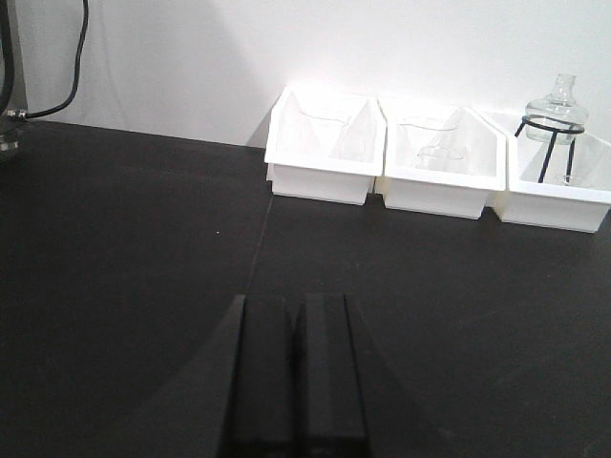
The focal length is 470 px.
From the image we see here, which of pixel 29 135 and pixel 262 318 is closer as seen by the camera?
pixel 262 318

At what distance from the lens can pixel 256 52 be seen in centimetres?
78.6

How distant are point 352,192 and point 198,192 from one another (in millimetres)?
211

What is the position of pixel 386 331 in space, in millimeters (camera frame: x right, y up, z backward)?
(81, -107, -411)

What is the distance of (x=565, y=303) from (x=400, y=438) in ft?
1.616

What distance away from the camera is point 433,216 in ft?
2.134

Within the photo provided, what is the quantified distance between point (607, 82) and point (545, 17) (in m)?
0.153

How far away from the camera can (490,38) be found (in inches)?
29.63

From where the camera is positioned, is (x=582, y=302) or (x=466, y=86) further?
(x=466, y=86)

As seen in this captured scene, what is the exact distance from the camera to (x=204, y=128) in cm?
84.8

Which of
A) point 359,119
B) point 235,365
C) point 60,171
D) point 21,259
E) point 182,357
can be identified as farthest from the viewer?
point 359,119

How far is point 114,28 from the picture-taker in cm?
78.1

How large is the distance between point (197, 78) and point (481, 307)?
0.587 meters

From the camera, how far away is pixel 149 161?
0.727 metres

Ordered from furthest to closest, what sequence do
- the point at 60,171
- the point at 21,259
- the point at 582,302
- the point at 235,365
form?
the point at 60,171
the point at 582,302
the point at 21,259
the point at 235,365

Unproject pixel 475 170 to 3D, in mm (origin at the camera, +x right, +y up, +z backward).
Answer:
(257, 54, -666)

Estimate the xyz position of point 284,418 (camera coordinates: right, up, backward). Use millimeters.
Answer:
(-1, -34, -77)

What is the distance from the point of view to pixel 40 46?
79.5 centimetres

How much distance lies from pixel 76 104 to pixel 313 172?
47.7cm

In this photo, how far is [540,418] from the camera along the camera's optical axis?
340 mm

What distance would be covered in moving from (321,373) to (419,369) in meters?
0.318

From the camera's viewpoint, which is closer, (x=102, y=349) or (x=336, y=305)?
(x=336, y=305)

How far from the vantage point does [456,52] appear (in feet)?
2.510
